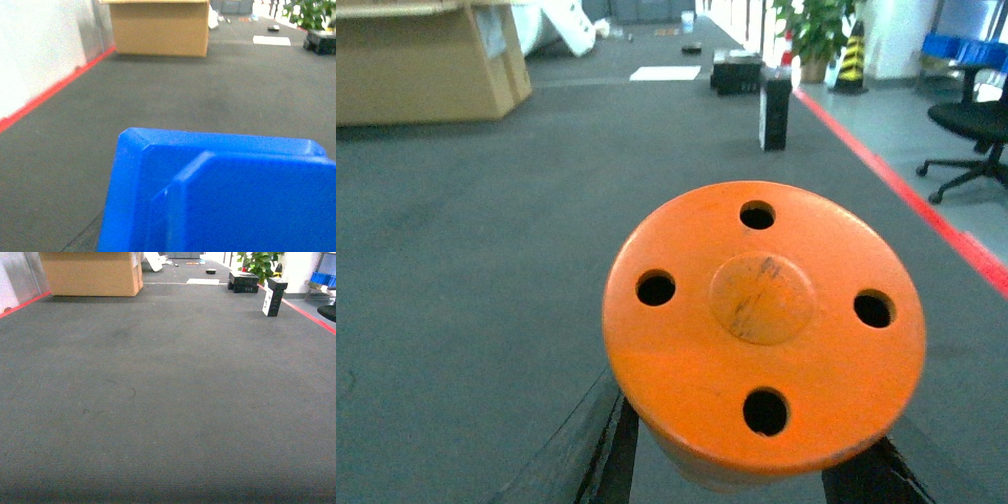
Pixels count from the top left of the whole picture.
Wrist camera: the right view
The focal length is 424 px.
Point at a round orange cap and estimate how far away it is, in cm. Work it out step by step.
Pixel: (763, 327)
Endpoints: (694, 190), (831, 465)
Size in pixels = √((831 − 694)² + (465 − 190)²) = 307 px
Real size ≈ 4.8 cm
Distance from the camera = focal length × real size ÷ size in pixels = 424 × 4.8 ÷ 307 = 6.6 cm
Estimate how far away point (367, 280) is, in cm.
51.5
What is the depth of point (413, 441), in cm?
33.0
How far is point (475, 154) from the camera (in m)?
0.858
